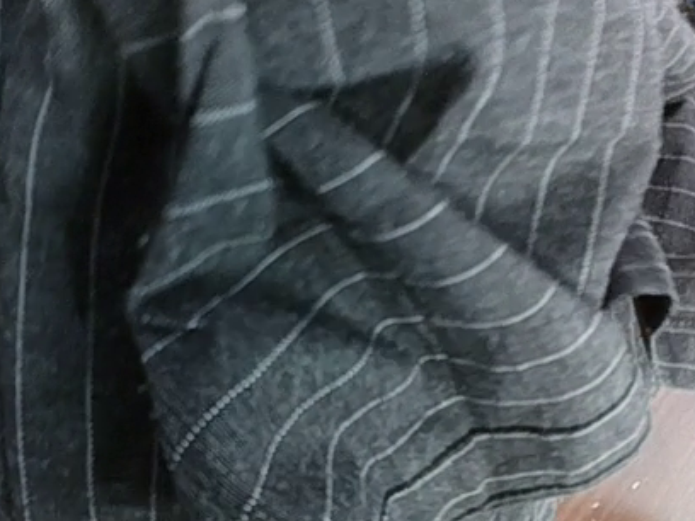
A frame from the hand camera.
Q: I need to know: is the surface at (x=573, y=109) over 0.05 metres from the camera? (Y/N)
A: Y
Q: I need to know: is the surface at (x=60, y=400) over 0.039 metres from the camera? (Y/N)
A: Y
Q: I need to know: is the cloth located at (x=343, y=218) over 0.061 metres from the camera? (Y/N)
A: Y
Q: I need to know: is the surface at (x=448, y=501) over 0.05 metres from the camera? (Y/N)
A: Y
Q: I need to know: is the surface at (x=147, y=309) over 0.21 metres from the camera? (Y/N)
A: N
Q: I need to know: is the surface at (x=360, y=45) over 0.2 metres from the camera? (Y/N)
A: N
